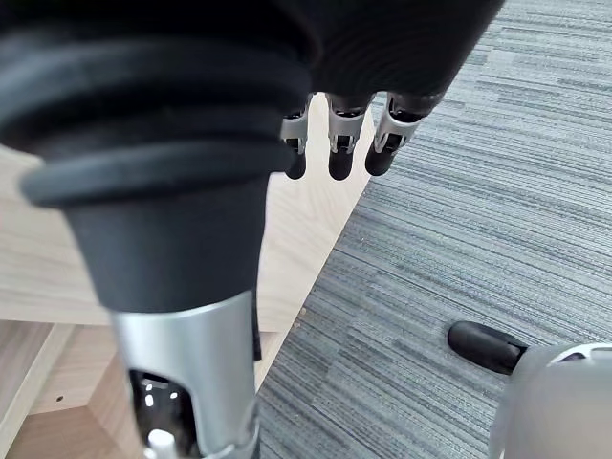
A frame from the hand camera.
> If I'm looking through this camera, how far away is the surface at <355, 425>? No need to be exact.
54 centimeters
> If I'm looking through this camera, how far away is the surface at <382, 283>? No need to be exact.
60 centimeters
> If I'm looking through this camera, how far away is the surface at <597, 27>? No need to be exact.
58 centimeters
